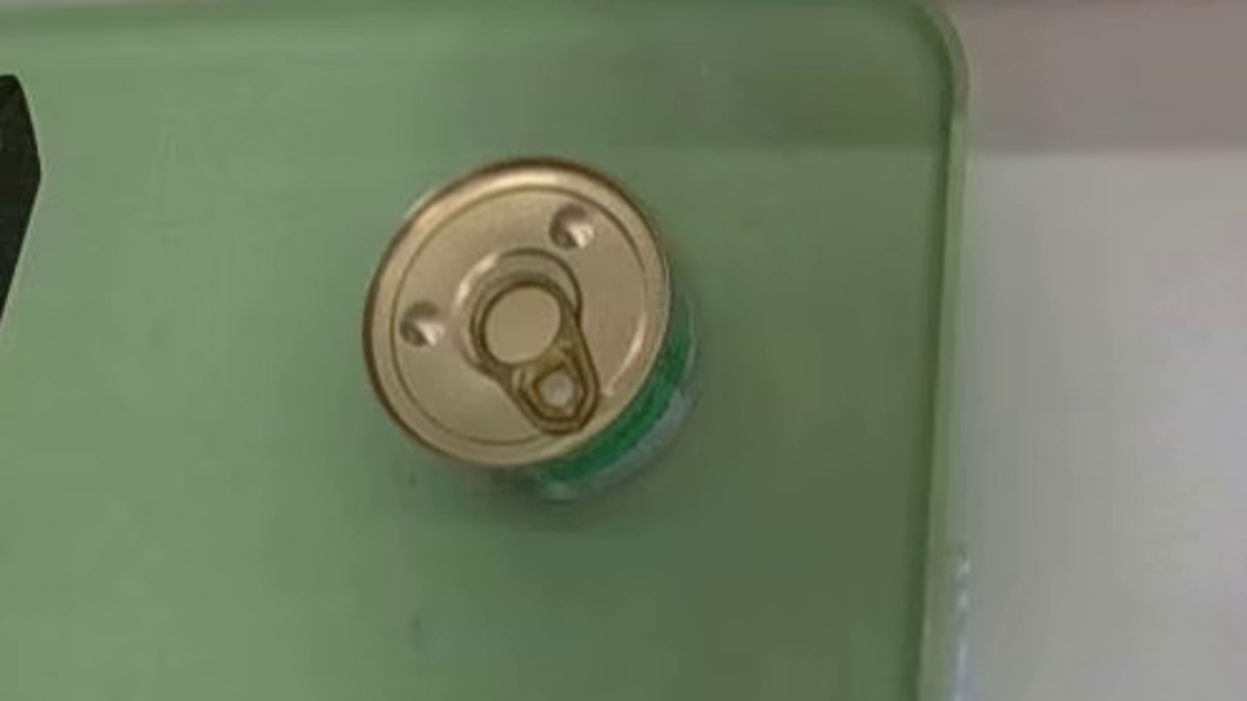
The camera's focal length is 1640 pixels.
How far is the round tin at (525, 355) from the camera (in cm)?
33.4
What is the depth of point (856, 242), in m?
0.358
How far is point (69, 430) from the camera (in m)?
0.399
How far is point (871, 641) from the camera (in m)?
0.320
